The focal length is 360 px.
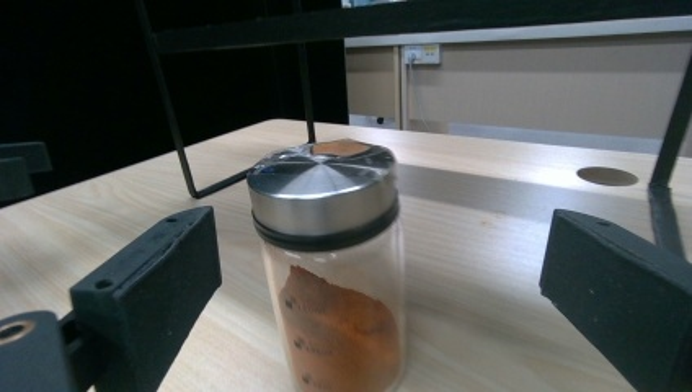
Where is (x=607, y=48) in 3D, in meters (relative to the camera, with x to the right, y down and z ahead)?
(0.835, -0.472, 1.123)

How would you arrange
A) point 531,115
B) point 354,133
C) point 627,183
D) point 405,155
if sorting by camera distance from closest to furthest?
point 627,183
point 405,155
point 354,133
point 531,115

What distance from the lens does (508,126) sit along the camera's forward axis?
1.416m

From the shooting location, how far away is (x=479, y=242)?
30.4cm

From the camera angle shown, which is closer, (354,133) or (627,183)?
(627,183)

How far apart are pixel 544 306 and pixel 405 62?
4.838 ft

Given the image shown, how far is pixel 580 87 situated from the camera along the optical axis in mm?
1213

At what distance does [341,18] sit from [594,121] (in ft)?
4.525

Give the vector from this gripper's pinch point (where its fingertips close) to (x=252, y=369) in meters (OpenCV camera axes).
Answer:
(-0.061, 0.089, 0.083)

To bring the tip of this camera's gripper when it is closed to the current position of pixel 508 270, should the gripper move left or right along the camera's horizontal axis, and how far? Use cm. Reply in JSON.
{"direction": "right", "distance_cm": 11.4}

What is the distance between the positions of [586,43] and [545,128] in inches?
12.04

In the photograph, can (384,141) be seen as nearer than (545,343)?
No

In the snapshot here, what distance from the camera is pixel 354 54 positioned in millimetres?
1686

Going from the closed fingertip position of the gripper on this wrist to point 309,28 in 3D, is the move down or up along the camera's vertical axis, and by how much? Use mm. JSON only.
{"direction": "up", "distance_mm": 93}

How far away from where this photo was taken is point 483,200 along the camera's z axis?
1.226ft

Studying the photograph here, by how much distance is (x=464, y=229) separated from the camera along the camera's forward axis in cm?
32.7

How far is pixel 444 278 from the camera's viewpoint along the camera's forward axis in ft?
0.871

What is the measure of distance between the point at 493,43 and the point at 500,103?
0.228 metres

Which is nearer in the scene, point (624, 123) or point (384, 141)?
point (384, 141)

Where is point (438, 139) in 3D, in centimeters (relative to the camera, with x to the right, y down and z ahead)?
(14.6, -9.0, 56.4)

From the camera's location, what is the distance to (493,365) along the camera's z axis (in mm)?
195

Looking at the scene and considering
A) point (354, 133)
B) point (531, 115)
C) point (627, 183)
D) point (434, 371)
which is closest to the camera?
point (434, 371)

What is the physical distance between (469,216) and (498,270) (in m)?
0.086

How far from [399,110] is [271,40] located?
4.960 feet

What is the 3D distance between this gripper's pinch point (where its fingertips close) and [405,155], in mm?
409

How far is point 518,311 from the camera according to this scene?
0.230 m

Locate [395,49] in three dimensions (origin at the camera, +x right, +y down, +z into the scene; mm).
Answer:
(216, -634, 1536)
